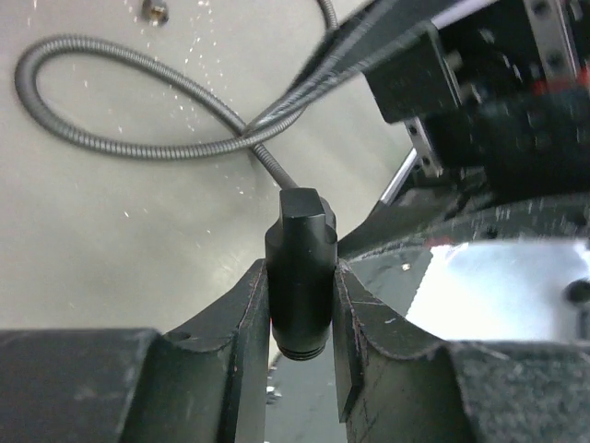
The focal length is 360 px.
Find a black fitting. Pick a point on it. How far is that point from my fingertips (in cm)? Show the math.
Where the fingertips would meet: pixel (301, 268), depth ≈ 14.9 cm
Black fitting: pixel (301, 240), depth ≈ 11.3 cm
Forward = object depth − fingertip depth = 11.3 − 14.9 = -3.6 cm
Right of the fingertips ≈ 0.0 cm
Down from the fingertips ≈ -1.3 cm
Straight-line distance = √(forward² + right² + down²) = √((-3.6)² + 0.0² + (-1.3)²) = 3.8 cm
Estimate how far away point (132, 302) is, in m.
0.296
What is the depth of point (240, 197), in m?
0.370
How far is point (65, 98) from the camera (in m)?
0.304
